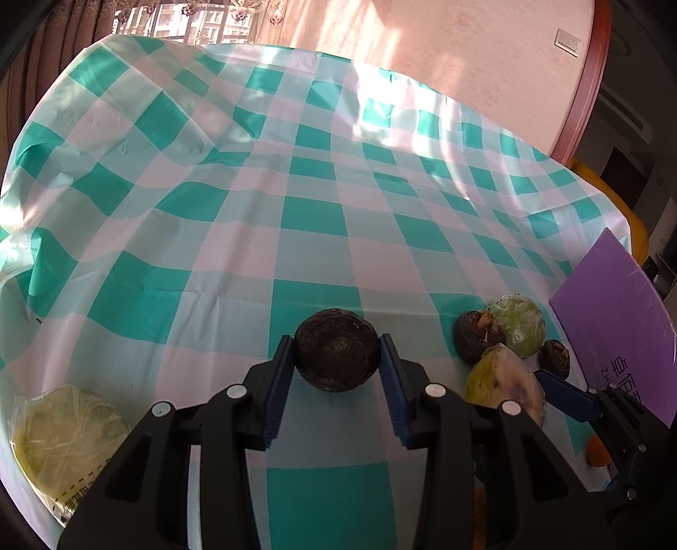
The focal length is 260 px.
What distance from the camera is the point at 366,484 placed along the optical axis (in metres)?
0.09

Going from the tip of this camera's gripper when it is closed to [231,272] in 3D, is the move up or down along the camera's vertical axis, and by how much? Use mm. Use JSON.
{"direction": "up", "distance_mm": 38}

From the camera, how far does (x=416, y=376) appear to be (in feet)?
0.29

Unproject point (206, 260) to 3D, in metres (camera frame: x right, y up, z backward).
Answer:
(-0.088, 0.012, -0.159)

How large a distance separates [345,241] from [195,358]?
0.470 ft

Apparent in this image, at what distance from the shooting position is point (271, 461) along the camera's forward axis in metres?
0.09

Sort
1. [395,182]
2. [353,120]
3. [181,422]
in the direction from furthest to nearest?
[353,120], [395,182], [181,422]

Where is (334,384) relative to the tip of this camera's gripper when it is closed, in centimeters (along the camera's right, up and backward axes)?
(-0.1, -1.2, 2.2)

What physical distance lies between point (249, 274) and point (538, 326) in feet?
0.69

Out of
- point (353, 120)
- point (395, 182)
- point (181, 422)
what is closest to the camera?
point (181, 422)

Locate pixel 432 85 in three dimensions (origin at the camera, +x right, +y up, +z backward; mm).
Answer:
(348, 705, -713)

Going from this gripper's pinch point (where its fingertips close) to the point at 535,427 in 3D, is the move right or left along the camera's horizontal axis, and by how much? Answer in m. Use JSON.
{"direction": "right", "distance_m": 0.059}

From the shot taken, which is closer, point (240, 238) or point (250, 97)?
point (240, 238)

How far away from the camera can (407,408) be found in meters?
0.07

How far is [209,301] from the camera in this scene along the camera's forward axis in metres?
0.14

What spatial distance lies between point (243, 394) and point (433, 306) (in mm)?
148

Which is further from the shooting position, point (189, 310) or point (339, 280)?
point (339, 280)

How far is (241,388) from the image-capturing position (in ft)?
0.26

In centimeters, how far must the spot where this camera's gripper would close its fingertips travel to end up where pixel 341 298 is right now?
4.2

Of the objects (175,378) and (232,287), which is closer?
(175,378)

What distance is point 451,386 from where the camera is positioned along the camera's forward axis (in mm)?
137

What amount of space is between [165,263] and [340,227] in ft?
0.48

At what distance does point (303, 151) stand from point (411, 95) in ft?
0.90

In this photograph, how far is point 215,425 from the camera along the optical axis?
0.197ft

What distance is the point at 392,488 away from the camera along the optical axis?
9.1 cm

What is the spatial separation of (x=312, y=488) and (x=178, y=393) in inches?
2.94

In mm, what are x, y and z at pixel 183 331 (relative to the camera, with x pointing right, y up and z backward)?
(-83, -29, -121)
